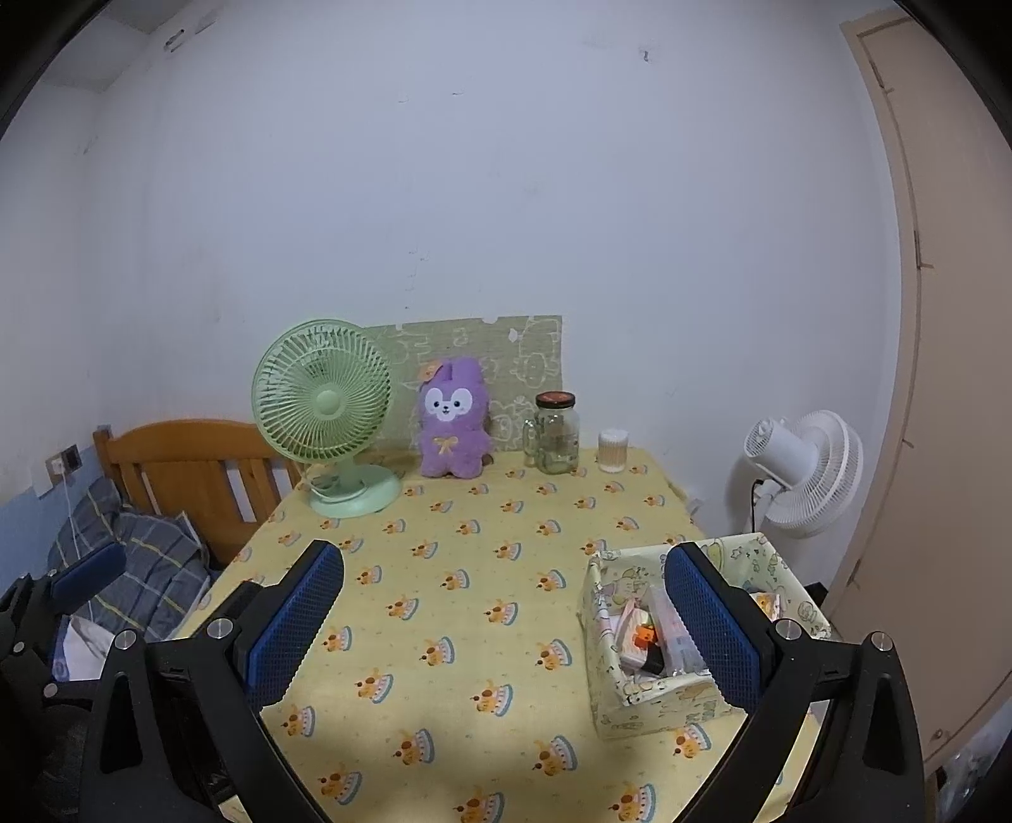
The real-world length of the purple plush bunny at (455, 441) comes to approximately 0.225 m.
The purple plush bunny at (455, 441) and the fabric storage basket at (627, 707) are 0.550 m apart.
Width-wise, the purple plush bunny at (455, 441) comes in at 0.121 m.
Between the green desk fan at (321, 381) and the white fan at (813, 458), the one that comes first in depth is the green desk fan.
